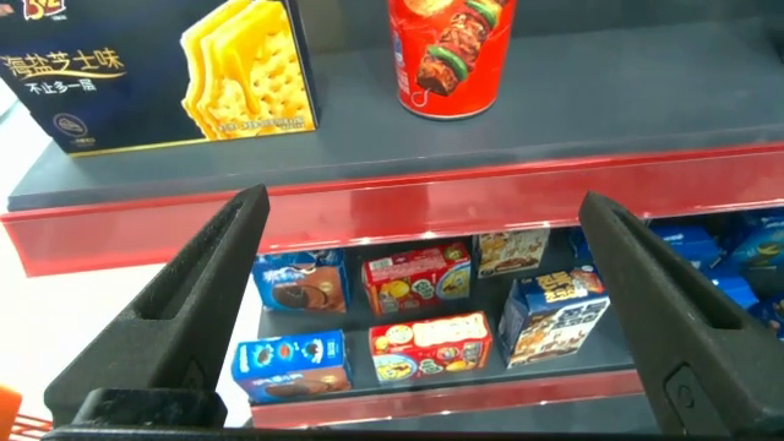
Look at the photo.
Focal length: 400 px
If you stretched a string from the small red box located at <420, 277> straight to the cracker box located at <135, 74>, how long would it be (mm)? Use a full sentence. The 3D distance between the small red box located at <420, 277> and the cracker box located at <135, 74> comes to 395mm.
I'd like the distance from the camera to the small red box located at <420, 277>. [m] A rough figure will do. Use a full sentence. The depth of the small red box located at <420, 277> is 0.54m.
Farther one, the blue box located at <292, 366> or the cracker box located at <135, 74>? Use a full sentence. In this photo, of the blue box located at <292, 366> and the cracker box located at <135, 74>, the more distant one is the blue box.
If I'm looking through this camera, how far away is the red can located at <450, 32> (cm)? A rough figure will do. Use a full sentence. The red can located at <450, 32> appears at a camera distance of 21cm.
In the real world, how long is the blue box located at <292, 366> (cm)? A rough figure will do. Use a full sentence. The true length of the blue box located at <292, 366>, not its pixel size, is 13cm.
